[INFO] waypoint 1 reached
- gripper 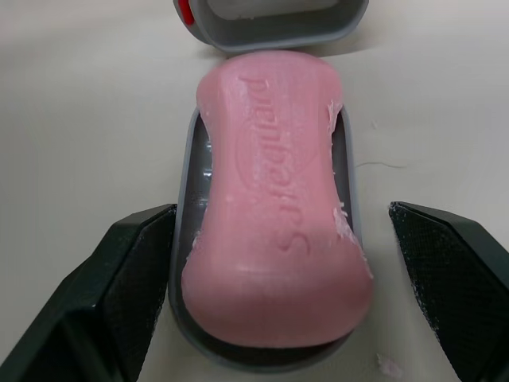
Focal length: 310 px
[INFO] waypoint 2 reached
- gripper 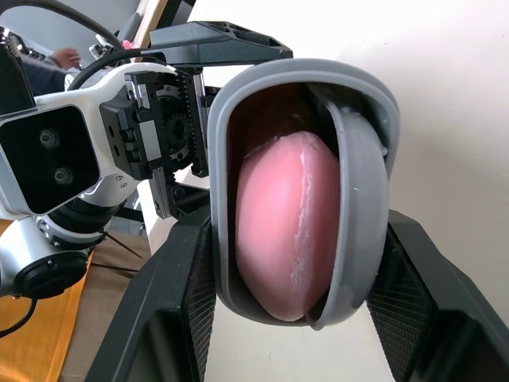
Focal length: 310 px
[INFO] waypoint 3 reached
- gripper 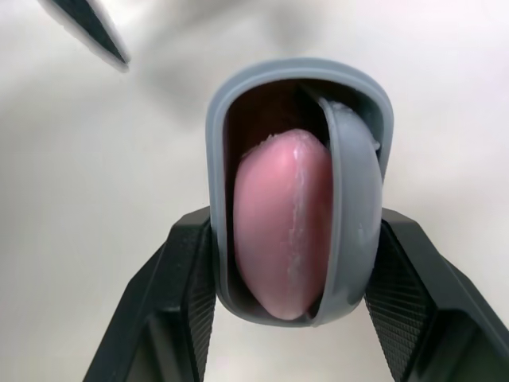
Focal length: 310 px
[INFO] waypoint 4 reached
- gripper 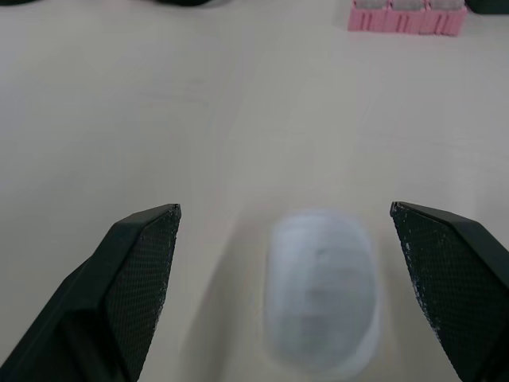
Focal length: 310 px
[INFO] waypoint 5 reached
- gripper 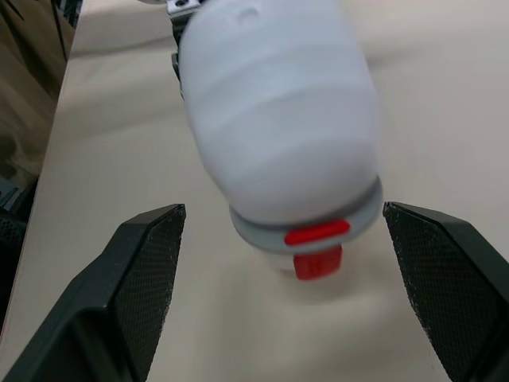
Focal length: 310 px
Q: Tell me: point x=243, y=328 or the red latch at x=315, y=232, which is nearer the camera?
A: red latch at x=315, y=232
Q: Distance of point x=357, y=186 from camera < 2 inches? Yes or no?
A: no
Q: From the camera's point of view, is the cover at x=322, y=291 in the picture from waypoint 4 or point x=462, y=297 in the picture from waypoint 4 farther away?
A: cover at x=322, y=291 in the picture from waypoint 4
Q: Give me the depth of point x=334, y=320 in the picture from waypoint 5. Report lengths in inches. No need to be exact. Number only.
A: 4
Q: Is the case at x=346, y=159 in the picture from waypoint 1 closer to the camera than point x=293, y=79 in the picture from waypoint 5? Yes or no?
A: no
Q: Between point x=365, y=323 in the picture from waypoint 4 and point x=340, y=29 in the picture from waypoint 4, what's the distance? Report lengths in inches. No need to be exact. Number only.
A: 10
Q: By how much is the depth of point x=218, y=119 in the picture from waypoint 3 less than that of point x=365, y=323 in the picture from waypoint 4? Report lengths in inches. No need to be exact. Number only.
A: 1
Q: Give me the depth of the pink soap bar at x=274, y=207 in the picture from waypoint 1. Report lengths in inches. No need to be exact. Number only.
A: 3
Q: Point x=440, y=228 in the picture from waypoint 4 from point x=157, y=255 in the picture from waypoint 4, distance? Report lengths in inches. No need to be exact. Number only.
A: 3
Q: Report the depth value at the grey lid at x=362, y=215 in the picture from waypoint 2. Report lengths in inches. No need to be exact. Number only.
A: 2
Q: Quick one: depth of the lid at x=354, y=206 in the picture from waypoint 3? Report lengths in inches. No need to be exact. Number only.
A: 2
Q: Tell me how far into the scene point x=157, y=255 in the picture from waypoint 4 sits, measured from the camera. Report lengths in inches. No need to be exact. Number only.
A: 3
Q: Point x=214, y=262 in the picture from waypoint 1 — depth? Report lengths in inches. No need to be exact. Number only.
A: 3
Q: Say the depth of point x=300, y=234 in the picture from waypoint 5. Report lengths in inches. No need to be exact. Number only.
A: 4
